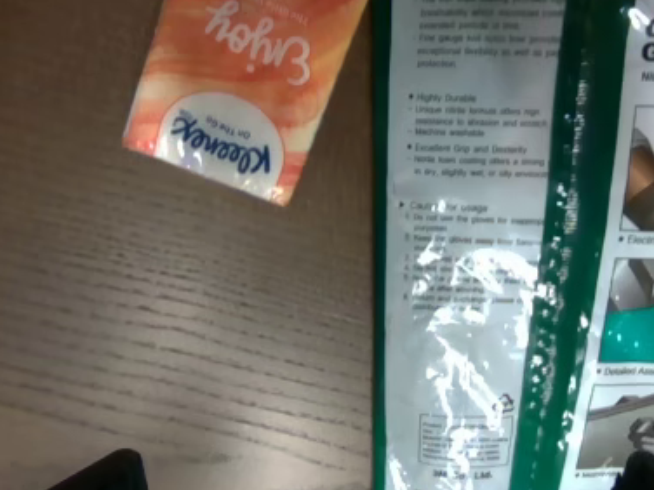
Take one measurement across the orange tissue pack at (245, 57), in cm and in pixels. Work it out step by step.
Real size: about 5.0 cm
Edge pixels: (159, 26), (332, 89)
Apparent size = sqrt((332 - 159)^2 + (89 - 26)^2) = 184 px
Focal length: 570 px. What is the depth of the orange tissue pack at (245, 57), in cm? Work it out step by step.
Depth = focal length * real size / apparent size = 570 * 5.0 / 184 = 15.5 cm
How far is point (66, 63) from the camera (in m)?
0.18
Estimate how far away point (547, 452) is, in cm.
20.8
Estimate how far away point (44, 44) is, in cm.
17.4
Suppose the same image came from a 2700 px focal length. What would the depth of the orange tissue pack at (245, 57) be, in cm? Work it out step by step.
Depth = focal length * real size / apparent size = 2700 * 5.0 / 184 = 73.4 cm
